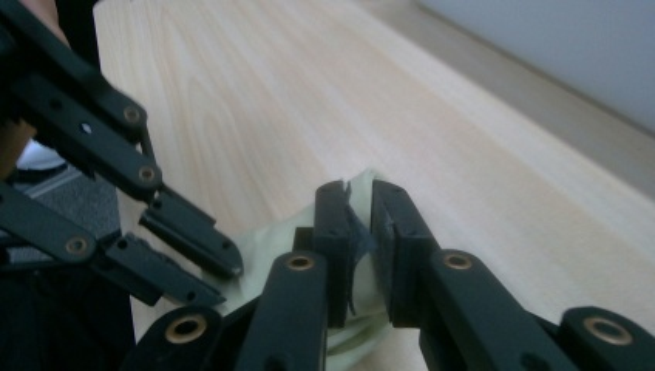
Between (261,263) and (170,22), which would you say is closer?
(261,263)

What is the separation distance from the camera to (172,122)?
8.86 inches

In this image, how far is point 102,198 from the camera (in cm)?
106.5

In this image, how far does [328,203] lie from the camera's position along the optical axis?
8.5 cm

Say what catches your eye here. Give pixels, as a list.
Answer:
- cloth (359,203)

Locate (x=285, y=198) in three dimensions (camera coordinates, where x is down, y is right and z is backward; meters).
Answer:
(0.007, -0.021, -0.172)

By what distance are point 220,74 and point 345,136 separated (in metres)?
0.120

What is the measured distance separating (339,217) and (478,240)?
0.089 metres

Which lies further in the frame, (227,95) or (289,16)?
(289,16)

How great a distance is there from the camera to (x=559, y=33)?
16.4cm

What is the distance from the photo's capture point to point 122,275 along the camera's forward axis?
107 millimetres

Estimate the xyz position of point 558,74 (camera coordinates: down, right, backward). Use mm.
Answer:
(-59, 124, -179)

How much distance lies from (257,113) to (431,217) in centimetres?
12.7

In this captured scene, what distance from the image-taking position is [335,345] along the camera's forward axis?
0.099 metres

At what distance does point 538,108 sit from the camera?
0.177m

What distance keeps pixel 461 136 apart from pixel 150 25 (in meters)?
0.307

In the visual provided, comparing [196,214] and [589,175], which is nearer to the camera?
[196,214]

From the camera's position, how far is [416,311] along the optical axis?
7.3 centimetres
